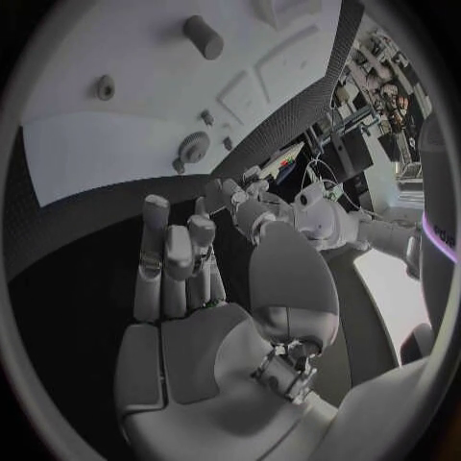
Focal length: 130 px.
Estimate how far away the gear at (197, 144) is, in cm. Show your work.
Real size ~ 5.7 cm
Endpoints: (181, 160), (207, 135)
Size in pixels = sqrt((207 - 181)**2 + (160 - 135)**2) = 36 px
Depth = focal length * real size / size in pixels = 130 * 5.7 / 36 = 20.6 cm
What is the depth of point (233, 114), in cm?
19.4
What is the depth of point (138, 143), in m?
0.130
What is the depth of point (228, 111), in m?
0.184
